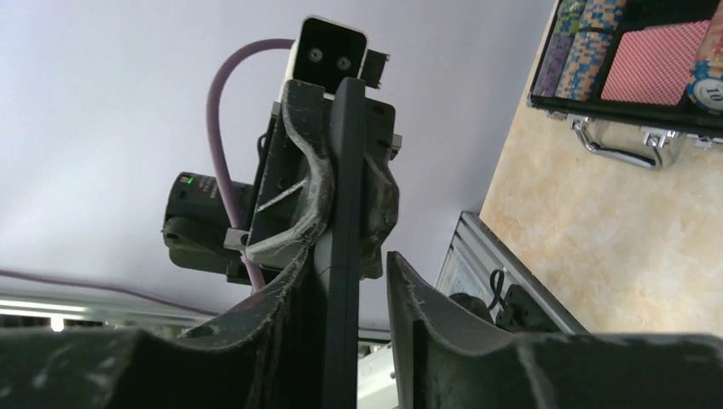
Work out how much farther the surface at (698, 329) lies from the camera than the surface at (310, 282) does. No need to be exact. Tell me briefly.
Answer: The depth of the surface at (698, 329) exceeds that of the surface at (310, 282) by 6 inches.
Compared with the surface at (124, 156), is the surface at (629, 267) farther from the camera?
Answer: No
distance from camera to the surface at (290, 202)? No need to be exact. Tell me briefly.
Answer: The surface at (290, 202) sits 6 inches from the camera.
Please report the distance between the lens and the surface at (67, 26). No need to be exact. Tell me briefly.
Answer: Along the camera's viewing axis, the surface at (67, 26) is 19 inches out.
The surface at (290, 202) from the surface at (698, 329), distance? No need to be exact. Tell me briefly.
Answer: The surface at (290, 202) and the surface at (698, 329) sit about 13 inches from each other.
